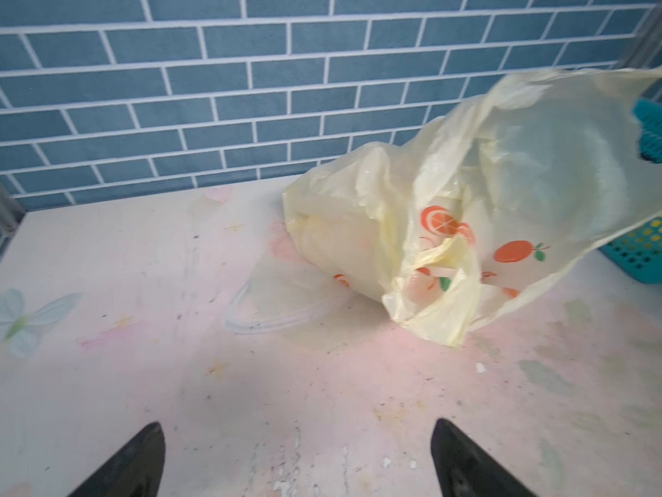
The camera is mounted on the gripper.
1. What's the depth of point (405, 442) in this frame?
26.2 centimeters from the camera.
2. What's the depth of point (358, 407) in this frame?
27.6 centimeters from the camera.
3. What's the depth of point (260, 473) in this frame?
22.6 centimeters from the camera.
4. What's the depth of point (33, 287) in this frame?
30.7 centimeters from the camera.
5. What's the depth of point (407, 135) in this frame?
62.9 centimeters from the camera.
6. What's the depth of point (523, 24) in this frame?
57.2 centimeters from the camera.
